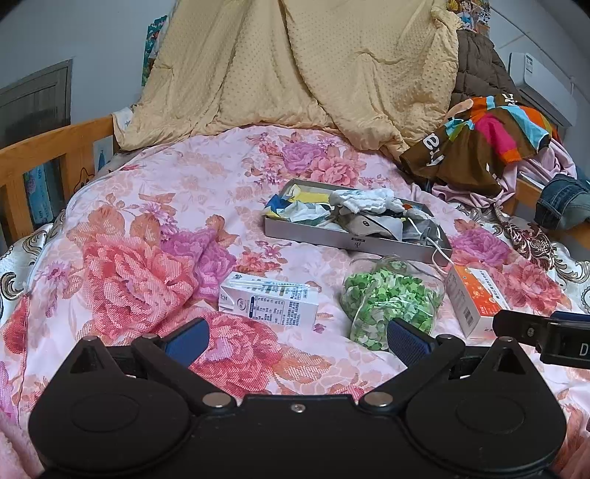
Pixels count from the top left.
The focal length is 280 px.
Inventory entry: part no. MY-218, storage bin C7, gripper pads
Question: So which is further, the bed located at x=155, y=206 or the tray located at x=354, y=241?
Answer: tray

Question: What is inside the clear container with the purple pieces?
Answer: The pieces are green and white, not purple.

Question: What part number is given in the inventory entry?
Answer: MY-218

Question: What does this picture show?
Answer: A black gripper faces a bed with a pink floral cover, on which sit small boxes, a clear container of green and white pieces, and a grey tray full of assorted items.

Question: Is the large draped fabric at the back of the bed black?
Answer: No, the draped fabric at the back is pale yellow.

